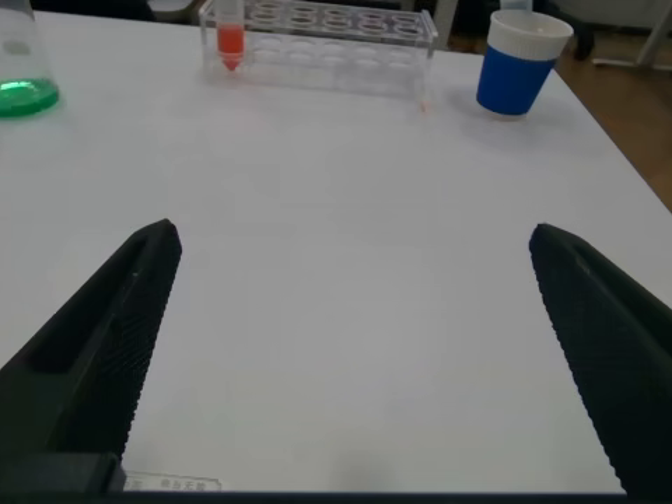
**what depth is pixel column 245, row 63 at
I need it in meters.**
0.495

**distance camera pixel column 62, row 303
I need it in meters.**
0.267

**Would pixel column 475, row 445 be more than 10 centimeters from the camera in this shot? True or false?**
true

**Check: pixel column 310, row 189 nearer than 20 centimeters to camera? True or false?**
false

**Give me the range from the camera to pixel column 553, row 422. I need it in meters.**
0.247

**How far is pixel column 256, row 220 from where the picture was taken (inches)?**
13.4

